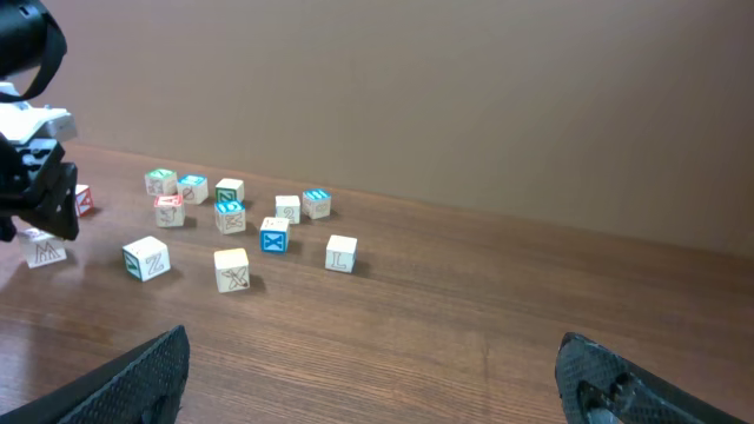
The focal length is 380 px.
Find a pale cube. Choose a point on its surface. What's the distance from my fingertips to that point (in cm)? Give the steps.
Where the fingertips would meet: at (372, 351), depth: about 9.5 cm
Pale cube: at (231, 259), depth: about 37.7 cm
Forward = object depth - fingertip depth = 37.7 - 9.5 = 28.2 cm
Right of the fingertips: about -14.0 cm
Down from the fingertips: about 1.4 cm
Straight-line distance = sqrt(forward^2 + right^2 + down^2) = sqrt(28.2^2 + (-14.0)^2 + 1.4^2) = 31.5 cm
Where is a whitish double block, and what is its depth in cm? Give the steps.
Location: (145, 253)
Edges: (126, 266), (167, 250)
Apparent span = sqrt((167 - 126)^2 + (266 - 250)^2) = 44 px
Physical span: about 4.1 cm
Depth = focal length * physical span / apparent span = 380 * 4.1 / 44 = 35.4 cm
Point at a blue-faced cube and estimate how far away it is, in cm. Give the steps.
Location: (273, 230)
Edges: (275, 218), (275, 252)
Apparent span = 252 - 218 = 34 px
Physical span: about 4.0 cm
Depth = focal length * physical span / apparent span = 380 * 4.0 / 34 = 44.7 cm
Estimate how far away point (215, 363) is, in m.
0.300
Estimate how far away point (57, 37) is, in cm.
29.8
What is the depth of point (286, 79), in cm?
58.5
